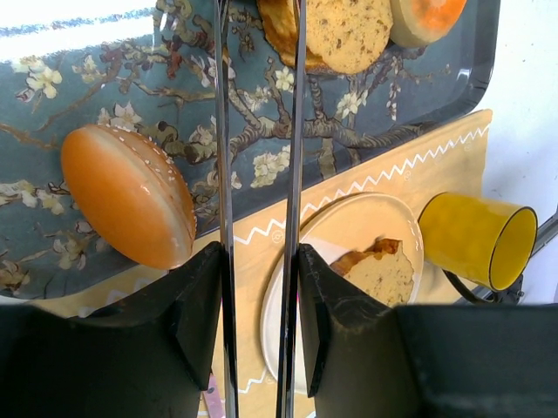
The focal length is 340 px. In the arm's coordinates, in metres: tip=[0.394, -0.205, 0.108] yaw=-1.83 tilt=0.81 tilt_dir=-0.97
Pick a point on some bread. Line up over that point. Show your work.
Bread: pixel (128, 189)
Spot straight below the gripper: (187, 204)
Gap right in the picture ≈ -0.043 m
Gap up in the picture ≈ 0.026 m
Picture right, in the arm's axes = (cos(yaw), sin(yaw)) = (cos(-1.83), sin(-1.83)) = (-0.256, -0.967)
Picture up, in the arm's axes = (-sin(yaw), cos(yaw)) = (0.967, -0.256)
Move = gap right × picture right + gap up × picture up = -0.043 × (-0.256, -0.967) + 0.026 × (0.967, -0.256) = (0.036, 0.035) m
New position = tip + move = (0.394, -0.205) + (0.036, 0.035) = (0.430, -0.170) m
Distance to move = √(0.036² + 0.035²) = 0.050 m
Lined up to begin with (within 0.02 m)? 0.050 ≥ 0.02, so no
